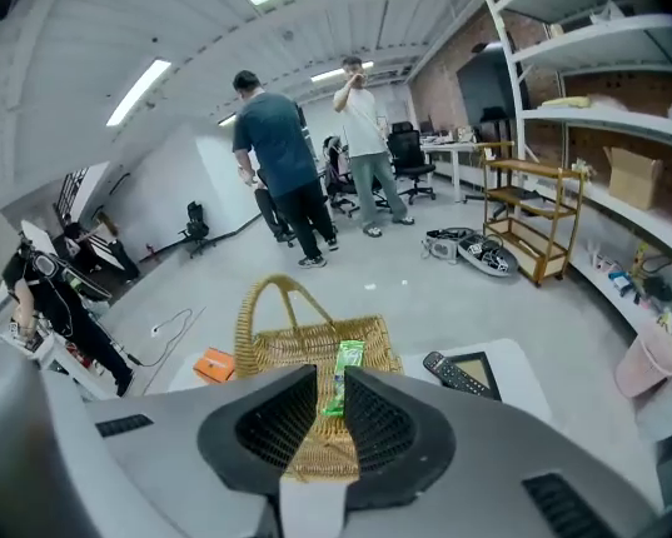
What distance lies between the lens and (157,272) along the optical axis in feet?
9.489

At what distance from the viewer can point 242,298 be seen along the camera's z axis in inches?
64.73

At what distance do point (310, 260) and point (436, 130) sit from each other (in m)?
3.795

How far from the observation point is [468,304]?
93.8cm

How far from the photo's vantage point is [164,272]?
3.028 m

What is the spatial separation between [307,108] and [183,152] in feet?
10.924

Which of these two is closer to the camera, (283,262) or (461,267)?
(461,267)

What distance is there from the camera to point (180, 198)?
354.1 centimetres

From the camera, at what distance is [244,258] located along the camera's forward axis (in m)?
2.524

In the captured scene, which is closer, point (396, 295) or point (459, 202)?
point (396, 295)

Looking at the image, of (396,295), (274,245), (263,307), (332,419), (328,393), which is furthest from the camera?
(274,245)

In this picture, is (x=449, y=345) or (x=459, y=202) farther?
(x=459, y=202)

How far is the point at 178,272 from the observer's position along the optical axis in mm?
3023

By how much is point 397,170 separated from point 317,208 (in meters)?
1.736

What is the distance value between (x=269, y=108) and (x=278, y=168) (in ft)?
1.463

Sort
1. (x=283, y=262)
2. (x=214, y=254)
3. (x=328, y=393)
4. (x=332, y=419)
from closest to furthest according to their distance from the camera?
(x=332, y=419), (x=328, y=393), (x=283, y=262), (x=214, y=254)

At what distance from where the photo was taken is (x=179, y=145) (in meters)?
2.962

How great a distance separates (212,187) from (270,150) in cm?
333.6

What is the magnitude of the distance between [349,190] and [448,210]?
1285 millimetres

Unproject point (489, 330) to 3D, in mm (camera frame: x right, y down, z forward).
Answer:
(769, 304, 768)

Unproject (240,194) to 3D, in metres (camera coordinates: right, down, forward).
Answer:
(-2.452, -1.945, 4.411)

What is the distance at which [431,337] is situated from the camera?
0.864 metres

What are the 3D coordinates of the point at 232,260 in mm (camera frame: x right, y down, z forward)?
(-1549, -128, 2603)
